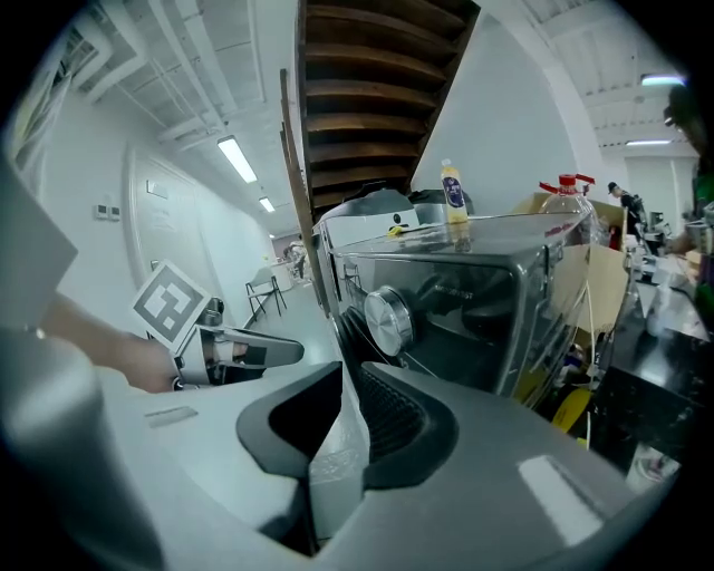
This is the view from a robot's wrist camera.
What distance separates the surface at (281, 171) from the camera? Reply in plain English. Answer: The depth of the surface at (281, 171) is 277.6 centimetres.
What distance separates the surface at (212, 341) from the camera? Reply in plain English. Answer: The depth of the surface at (212, 341) is 12.5 centimetres.
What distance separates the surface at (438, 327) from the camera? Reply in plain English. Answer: The depth of the surface at (438, 327) is 10.9 centimetres.
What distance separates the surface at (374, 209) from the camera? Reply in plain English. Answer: The depth of the surface at (374, 209) is 77.4 centimetres.
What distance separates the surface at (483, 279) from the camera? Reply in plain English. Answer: The depth of the surface at (483, 279) is 7.2 centimetres.
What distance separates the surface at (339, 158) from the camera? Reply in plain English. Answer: The depth of the surface at (339, 158) is 129.2 centimetres.
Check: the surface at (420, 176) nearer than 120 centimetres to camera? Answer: No.
